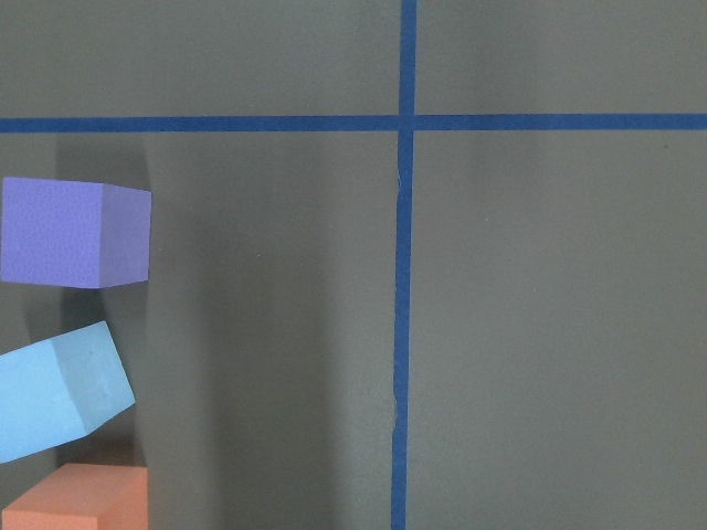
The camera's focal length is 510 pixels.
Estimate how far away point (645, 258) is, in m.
0.326
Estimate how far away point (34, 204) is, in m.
0.291
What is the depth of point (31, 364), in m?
0.296
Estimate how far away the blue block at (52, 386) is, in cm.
30.2
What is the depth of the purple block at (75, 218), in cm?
29.3
